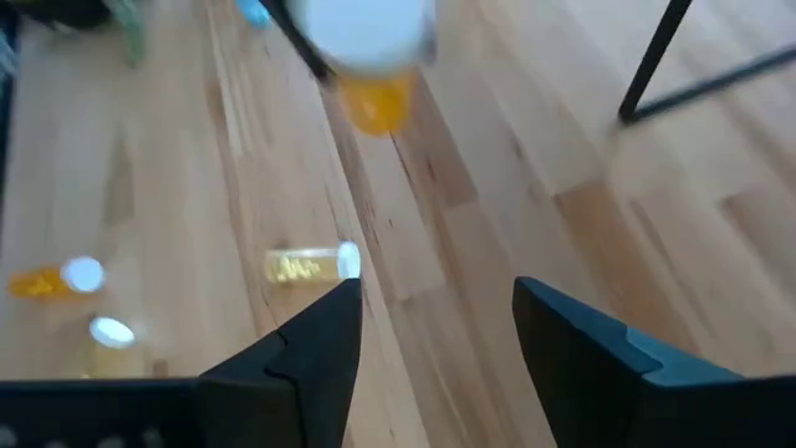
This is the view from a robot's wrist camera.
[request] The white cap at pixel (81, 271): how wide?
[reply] Around 1.2 inches, I'd say.
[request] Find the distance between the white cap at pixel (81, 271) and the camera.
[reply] It's 12.0 inches away.
